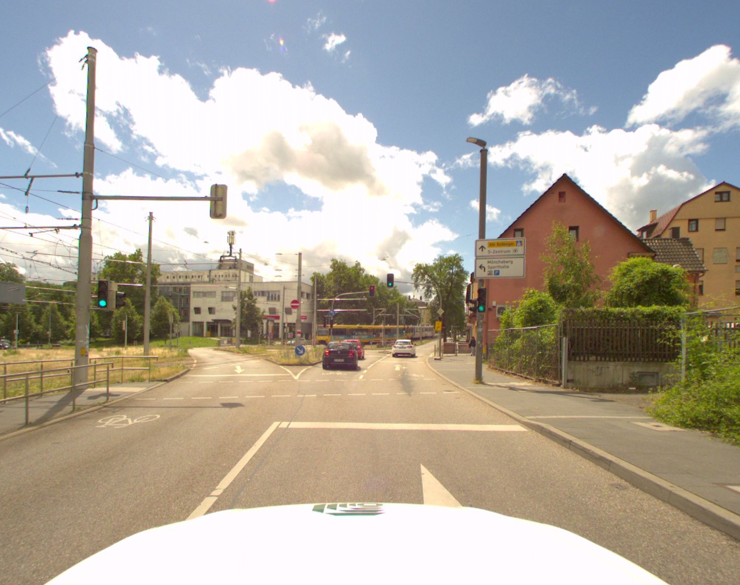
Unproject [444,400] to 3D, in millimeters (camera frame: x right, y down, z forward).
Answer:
(1853, 2699, 10835)

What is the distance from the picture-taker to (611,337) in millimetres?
13438

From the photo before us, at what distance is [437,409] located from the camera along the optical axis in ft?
30.4

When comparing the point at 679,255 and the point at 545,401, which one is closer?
the point at 545,401

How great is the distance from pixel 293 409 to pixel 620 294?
14.6 m

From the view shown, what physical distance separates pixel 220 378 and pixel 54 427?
8929 mm

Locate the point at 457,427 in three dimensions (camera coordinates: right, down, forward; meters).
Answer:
(1.49, 2.32, 7.43)

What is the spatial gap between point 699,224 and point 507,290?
30.7 m

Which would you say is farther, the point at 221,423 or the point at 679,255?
the point at 679,255

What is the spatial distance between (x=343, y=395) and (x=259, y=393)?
92.4 inches

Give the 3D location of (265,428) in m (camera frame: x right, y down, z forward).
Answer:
(-1.78, 2.26, 6.98)

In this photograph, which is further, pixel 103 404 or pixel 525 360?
pixel 525 360

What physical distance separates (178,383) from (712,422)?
45.6 ft

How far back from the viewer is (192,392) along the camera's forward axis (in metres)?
11.8

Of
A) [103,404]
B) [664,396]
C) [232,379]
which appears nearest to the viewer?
[664,396]

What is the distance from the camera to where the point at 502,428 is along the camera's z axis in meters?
7.46

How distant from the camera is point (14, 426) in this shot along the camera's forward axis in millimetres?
7080

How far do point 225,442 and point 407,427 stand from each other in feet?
9.93

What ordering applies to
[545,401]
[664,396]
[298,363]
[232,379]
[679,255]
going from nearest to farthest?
[664,396] < [545,401] < [232,379] < [298,363] < [679,255]

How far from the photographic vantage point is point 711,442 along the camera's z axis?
6153mm

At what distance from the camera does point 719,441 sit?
6.23m

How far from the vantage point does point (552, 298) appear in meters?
20.5

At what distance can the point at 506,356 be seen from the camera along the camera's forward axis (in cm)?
1961
